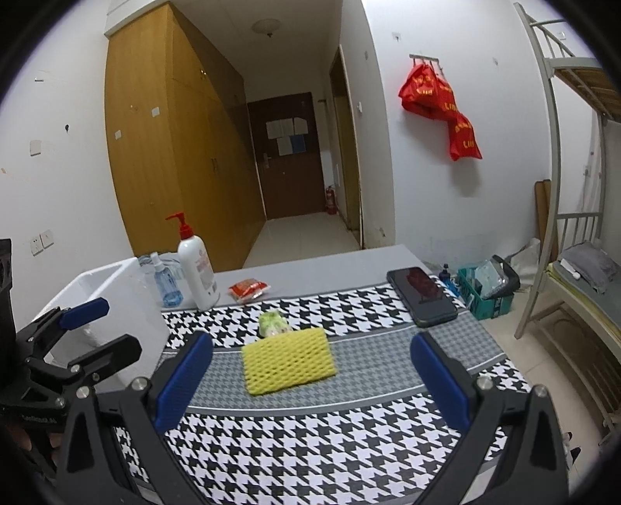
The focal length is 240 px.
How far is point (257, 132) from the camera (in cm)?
334.3
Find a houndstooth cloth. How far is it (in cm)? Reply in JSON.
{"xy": [350, 446], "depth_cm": 18.5}
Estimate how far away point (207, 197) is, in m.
1.70
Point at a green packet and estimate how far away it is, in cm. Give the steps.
Location: (273, 324)
Opposite edges: (258, 326), (286, 319)
Size in pixels = √((286 - 258)² + (326 - 319)²) = 29 px
Physical size ≈ 4.3 cm
Distance = focal length × physical size / size in pixels = 240 × 4.3 / 29 = 35.6 cm
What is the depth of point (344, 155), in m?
2.55
